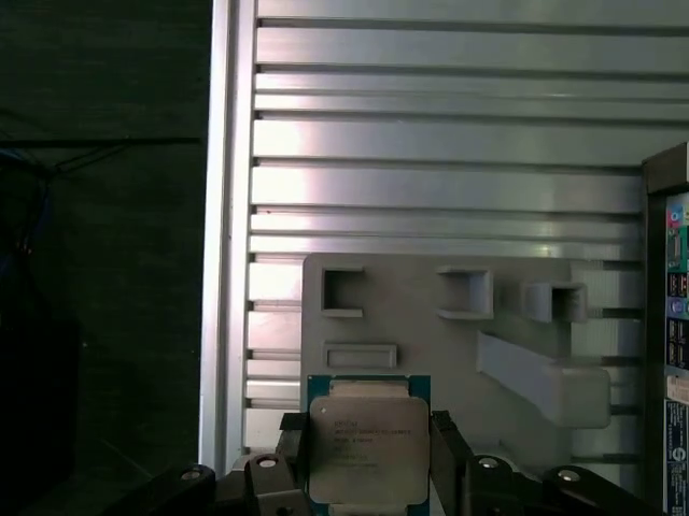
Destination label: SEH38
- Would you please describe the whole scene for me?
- A black gripper at the bottom of the view is around a computer processor with a metal top. Beyond it, a grey fixture with several raised parts sits on a silver, grooved metal surface. The area to the left is dark, and part of a colourful item with printed labels shows at the right edge.
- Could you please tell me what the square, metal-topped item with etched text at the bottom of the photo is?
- A computer processor (CPU)
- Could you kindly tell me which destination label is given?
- SEH38
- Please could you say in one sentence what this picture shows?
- It shows a gripper at a computer processor, above a grey fixture on a grooved metal work surface.
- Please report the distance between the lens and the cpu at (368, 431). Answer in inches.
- ~5.9 inches
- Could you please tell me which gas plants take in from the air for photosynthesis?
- Carbon dioxide
